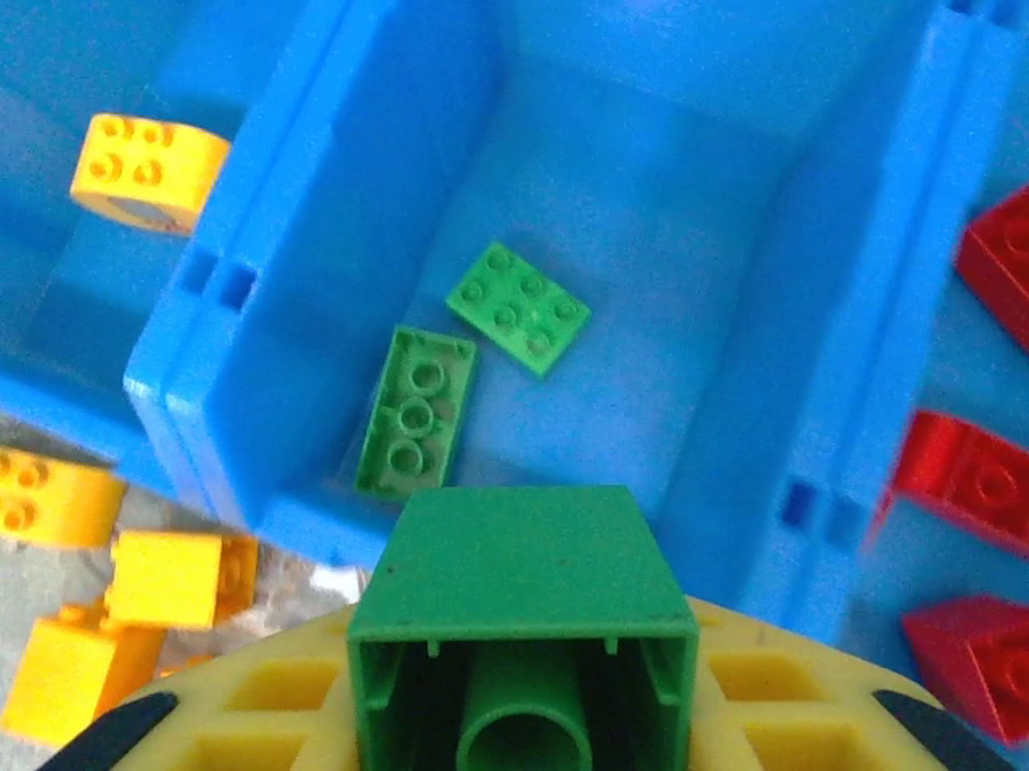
If both were identical tools, which would look smaller to this wrist camera, the green lego at <523, 635> or the green brick at <430, 368>?
Answer: the green brick
When rendering a z-buffer whose values increase with distance from the camera, which has the larger value, the green lego at <523, 635> or the green brick at <430, 368>?
Answer: the green brick
